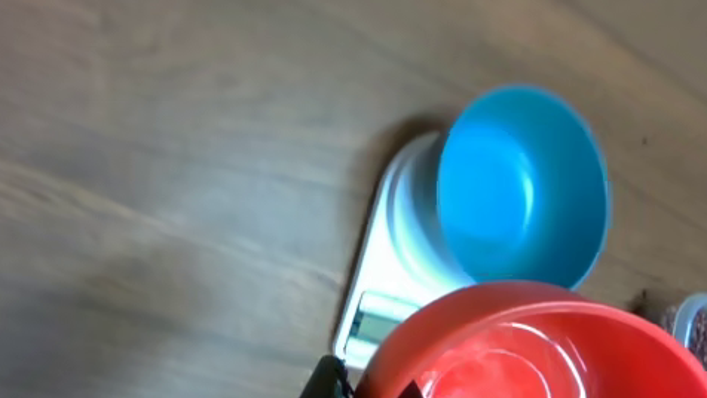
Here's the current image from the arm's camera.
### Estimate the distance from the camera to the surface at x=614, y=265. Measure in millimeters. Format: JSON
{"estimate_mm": 530}

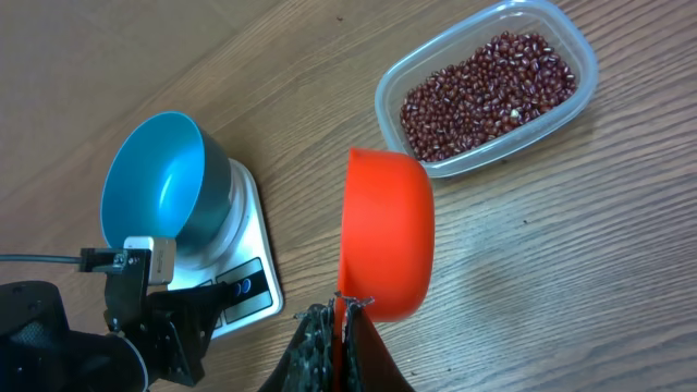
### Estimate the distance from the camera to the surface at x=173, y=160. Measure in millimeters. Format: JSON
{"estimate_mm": 445}

